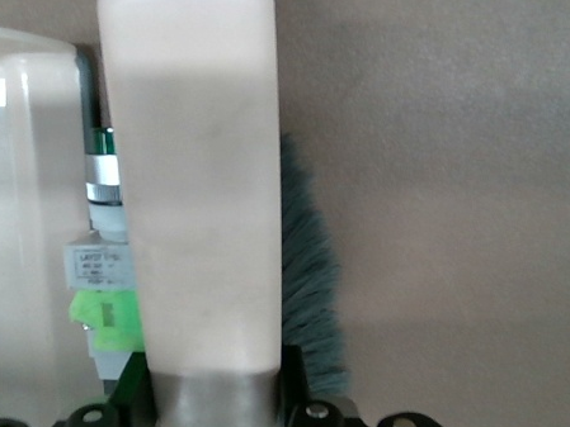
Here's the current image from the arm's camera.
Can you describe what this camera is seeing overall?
A tall, pale, smooth object stands in the foreground near black gripper parts at the bottom edge, partly hiding what is behind it. To its left are a white-and-bright-green component with a printed label and another glossy pale object, and to its right are blue-grey bristles. The background is a plain brownish-grey surface.
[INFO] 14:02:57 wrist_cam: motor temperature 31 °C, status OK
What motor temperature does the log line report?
The log line reports a motor temperature of 31 °C.
How far off is the grey bristles near [310, 279] from whoever took this picture, in centimetres? Digits only.
17.1
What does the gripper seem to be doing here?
Gripping or reaching for a pale object
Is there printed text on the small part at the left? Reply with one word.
Yes
Say the depth of the point near [189, 166]. Measure in centimetres. Digits only.
11.1
